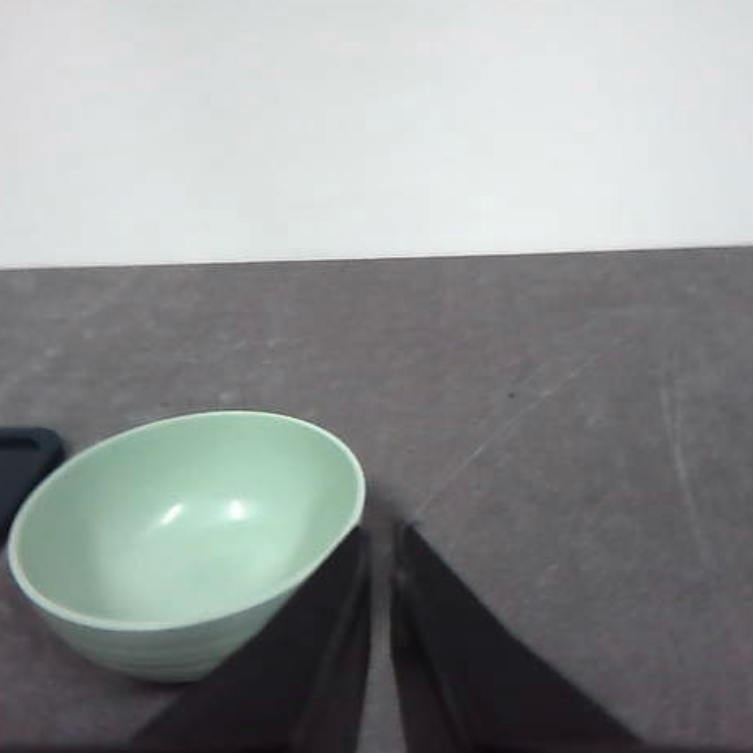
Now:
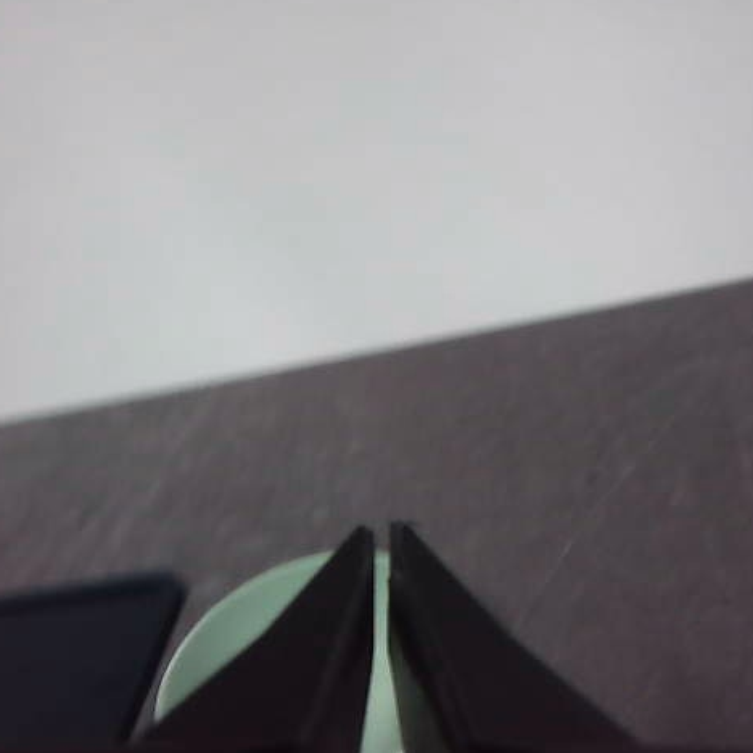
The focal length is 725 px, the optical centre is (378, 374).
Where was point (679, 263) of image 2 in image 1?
[626, 219]
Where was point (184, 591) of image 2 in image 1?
[65, 449]
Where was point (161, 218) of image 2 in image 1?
[100, 73]
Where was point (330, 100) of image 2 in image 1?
out of view
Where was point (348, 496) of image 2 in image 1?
[260, 383]
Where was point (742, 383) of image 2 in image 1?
[670, 332]
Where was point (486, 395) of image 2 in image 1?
[418, 312]
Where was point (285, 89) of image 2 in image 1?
out of view
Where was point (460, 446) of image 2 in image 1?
[385, 353]
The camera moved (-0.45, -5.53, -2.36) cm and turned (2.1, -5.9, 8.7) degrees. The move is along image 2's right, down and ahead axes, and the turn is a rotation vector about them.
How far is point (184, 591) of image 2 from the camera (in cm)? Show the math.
Same point in image 1: (65, 449)
Lens distortion: small
Without the rotation = (65, 449) rotated by (-2.1, 5.9, -8.7) degrees = (165, 512)
Shift in y = 512 - 591 = -79 px
Pixels from centre = 512 - 374 = 138 px
Depth = (focal length × move down - pixels from centre × move ahead) / shift = (725 × (-5.53) - 138 × (-2.36)) / (-79) = (-4009.25 - (-325.68)) / (-79) = -3683.57 / (-79) = 46.6 cm
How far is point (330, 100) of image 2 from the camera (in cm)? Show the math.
Same point in image 1: out of view, so can't triangulate
Estimated depth ≈ 64.6 cm
